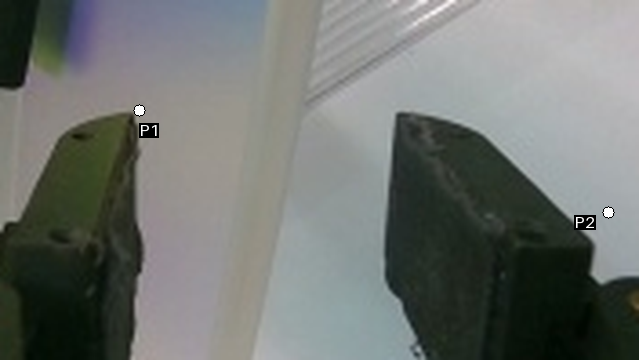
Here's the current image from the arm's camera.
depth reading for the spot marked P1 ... 14 cm
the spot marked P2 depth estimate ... 26 cm
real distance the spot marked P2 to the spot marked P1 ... 17 cm
